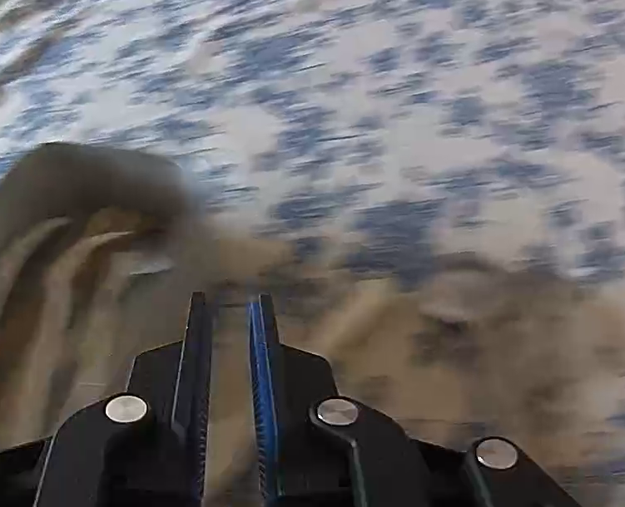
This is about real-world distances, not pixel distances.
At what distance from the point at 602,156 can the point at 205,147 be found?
268 millimetres

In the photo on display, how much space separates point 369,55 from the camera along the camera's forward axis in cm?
38.6

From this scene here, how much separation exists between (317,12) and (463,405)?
374 mm

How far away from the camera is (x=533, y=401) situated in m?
0.209

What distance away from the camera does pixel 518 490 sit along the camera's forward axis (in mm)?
68

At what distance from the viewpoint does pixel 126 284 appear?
0.849ft

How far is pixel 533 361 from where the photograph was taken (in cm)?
22.1

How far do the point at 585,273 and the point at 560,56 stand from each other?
0.734 feet

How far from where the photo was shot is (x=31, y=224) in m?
0.268

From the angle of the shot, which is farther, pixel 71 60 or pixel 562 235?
pixel 71 60

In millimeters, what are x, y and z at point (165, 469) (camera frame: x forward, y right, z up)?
(75, -22, -35)

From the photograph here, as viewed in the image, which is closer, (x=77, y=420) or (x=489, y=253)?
(x=77, y=420)

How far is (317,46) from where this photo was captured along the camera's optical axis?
0.402 m

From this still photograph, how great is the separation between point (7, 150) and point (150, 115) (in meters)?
0.122

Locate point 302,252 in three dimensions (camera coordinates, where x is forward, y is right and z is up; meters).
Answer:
(0.269, -0.005, 0.001)

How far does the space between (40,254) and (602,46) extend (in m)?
0.473

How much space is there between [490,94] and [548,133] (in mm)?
55

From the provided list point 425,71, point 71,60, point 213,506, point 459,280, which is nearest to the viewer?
point 213,506

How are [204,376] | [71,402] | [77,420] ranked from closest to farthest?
[77,420] → [204,376] → [71,402]

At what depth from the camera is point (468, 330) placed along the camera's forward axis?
234mm

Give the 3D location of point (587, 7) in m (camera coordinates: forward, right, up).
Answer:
(0.433, 0.298, 0.238)

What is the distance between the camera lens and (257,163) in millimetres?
315

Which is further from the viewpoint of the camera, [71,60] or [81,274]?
[71,60]
